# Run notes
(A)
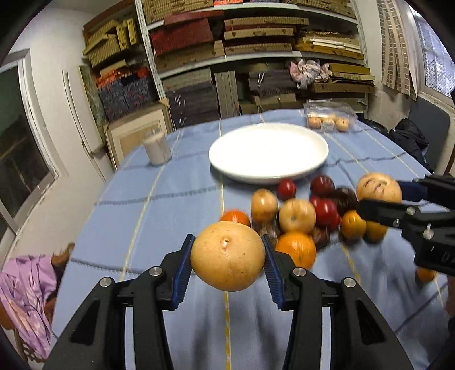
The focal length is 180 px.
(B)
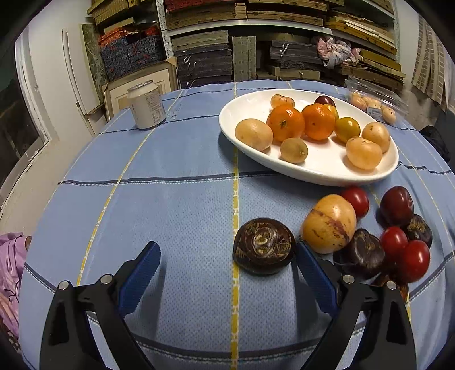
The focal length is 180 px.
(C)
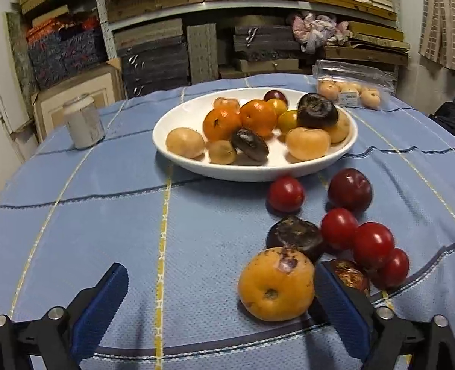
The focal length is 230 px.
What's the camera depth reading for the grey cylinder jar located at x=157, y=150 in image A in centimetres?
Estimated at 43.0 centimetres.

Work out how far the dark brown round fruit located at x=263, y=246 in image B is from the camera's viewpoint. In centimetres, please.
Roughly 10.8 centimetres from the viewpoint.

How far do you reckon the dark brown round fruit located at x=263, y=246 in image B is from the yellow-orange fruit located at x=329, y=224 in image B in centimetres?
4.4 centimetres or so.

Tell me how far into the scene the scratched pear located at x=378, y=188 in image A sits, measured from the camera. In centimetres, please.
Close to 9.6 centimetres.

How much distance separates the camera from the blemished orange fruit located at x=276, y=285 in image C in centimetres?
I'd estimate 10.7 centimetres.

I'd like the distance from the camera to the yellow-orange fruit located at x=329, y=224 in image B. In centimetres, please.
Approximately 9.3 centimetres.

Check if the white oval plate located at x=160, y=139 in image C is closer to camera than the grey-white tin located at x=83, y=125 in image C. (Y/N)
Y

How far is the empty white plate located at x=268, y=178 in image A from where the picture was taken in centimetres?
Approximately 26.4 centimetres.

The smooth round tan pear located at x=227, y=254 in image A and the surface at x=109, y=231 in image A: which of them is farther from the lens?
It's the surface at x=109, y=231 in image A.

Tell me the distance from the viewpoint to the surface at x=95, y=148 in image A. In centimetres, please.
I'd estimate 115.8 centimetres.

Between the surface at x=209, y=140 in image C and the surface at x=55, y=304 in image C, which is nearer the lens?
The surface at x=55, y=304 in image C sits closer.

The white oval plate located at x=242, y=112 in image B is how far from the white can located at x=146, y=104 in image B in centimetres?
Best guess: 17.6 centimetres.

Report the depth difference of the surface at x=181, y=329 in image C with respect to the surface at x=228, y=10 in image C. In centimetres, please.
Roughly -94.9 centimetres.

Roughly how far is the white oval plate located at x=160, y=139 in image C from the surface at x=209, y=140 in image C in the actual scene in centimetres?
Close to 5.8 centimetres.

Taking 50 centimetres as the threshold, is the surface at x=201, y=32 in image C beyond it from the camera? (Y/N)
Y

